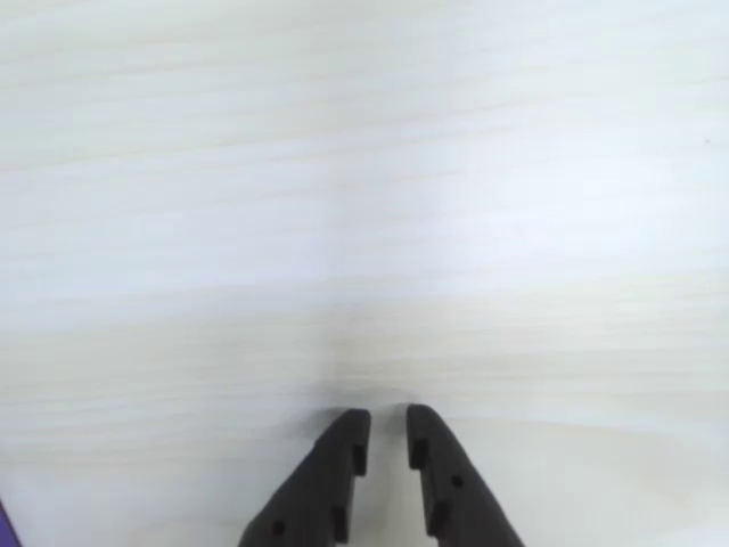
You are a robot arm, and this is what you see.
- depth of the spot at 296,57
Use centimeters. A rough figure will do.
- Somewhere near 13 centimeters.
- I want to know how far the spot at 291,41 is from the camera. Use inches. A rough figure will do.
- Depth: 5 inches.
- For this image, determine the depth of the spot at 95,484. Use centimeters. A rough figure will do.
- Somewhere near 14 centimeters.
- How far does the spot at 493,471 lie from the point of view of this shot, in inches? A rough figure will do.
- The camera is 5 inches from the spot at 493,471.
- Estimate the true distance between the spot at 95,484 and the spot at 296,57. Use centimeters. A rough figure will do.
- I get 16 centimeters.
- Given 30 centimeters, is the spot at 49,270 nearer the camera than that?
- Yes
